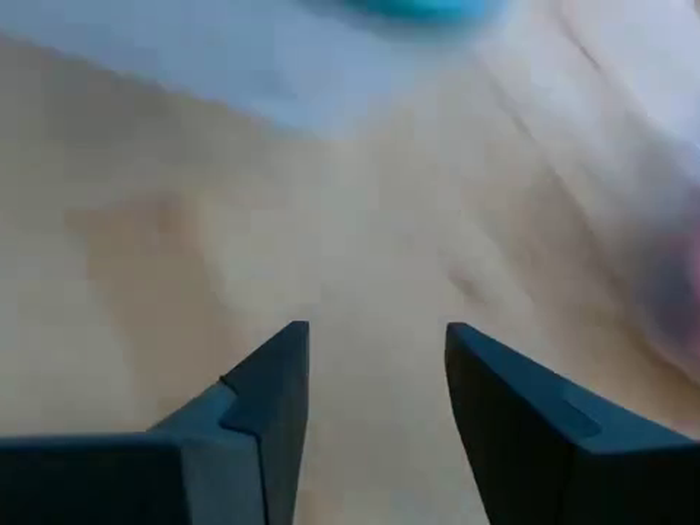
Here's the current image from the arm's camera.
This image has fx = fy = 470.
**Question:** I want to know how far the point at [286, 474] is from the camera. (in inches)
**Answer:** 3.1 inches.

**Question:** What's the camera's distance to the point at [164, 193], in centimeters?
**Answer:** 15.5 centimeters.

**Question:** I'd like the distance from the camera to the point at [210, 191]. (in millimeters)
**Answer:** 160 millimeters.

